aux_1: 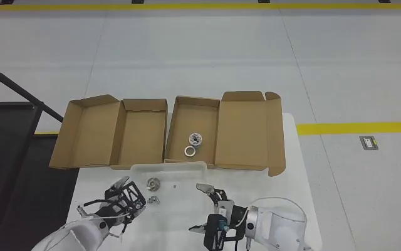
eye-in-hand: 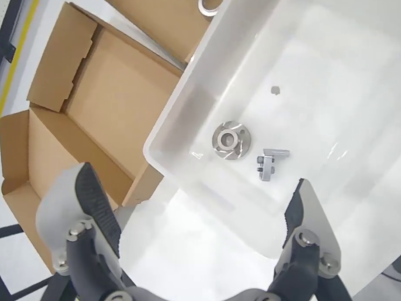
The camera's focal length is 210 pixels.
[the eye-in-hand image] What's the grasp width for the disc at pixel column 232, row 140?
About 0.05 meters, judging by the image.
